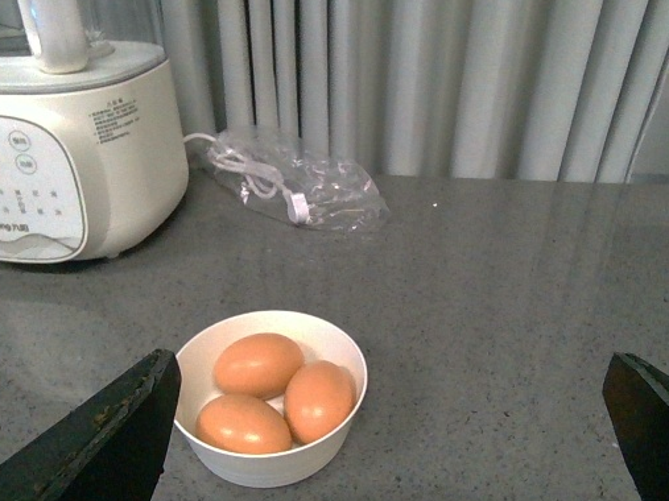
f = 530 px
- tool tip to the bowl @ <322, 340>: 10 in
- the smooth orange-brown egg @ <238, 423> vert. offset from the tool axis, wrist cam: down by 6 in
- jaw tip to the white blender distance: 15 in
- left or right from the jaws to the smooth orange-brown egg @ <238, 423>: left
